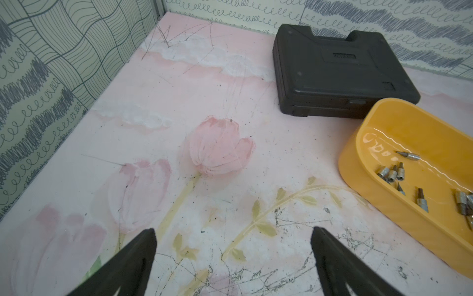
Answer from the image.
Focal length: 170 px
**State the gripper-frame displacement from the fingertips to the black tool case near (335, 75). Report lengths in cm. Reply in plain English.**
Head 17.7 cm right, 5.8 cm up and 24.4 cm forward.

